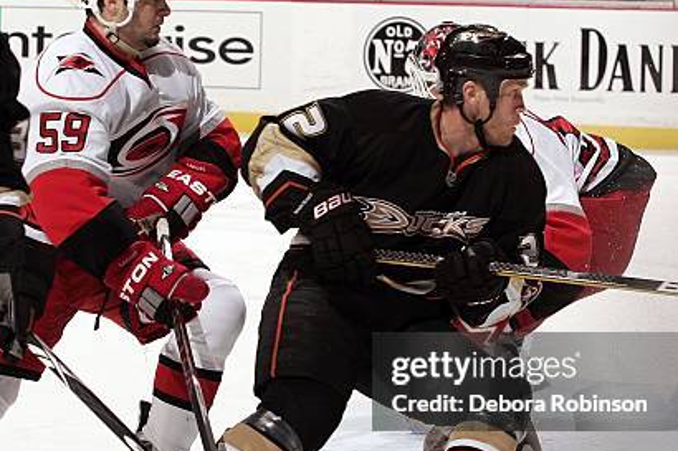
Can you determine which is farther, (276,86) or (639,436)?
(276,86)

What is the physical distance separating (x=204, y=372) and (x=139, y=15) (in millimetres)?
651

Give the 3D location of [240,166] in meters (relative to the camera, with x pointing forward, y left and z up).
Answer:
(6.50, 0.18, 0.11)

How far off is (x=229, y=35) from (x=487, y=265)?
36.3ft

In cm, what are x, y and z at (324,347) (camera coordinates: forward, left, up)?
(594, 2, -20)

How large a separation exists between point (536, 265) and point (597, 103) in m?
10.2

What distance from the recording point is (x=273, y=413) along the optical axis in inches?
228

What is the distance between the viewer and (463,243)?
20.3 feet

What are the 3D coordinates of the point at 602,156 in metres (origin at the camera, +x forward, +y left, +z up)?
(7.38, -0.54, 0.14)

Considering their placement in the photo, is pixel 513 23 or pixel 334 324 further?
pixel 513 23

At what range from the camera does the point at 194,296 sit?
5801 mm

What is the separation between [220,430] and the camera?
24.1 feet

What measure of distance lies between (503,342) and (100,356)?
8.14 feet

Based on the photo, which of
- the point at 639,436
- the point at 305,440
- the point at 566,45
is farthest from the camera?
the point at 566,45

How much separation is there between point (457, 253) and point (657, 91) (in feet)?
34.5

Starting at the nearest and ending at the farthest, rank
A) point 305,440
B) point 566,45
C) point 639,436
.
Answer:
point 305,440, point 639,436, point 566,45

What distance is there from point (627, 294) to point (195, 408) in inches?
157

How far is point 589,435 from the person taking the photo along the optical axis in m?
7.45

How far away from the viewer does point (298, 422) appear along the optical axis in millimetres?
5785

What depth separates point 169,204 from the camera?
636 cm

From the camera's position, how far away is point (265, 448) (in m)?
5.66

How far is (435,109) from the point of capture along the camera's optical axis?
6.23 metres

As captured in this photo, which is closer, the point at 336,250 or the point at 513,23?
the point at 336,250
